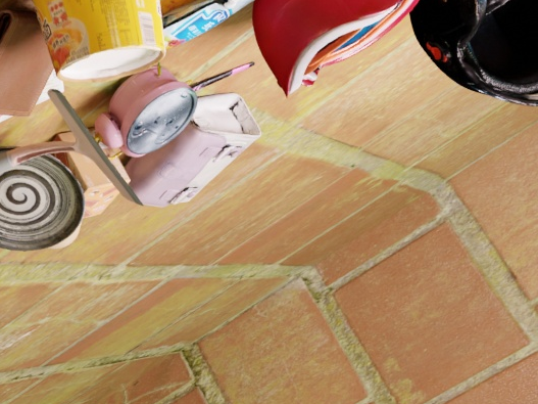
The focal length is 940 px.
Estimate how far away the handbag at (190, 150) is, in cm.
144.6
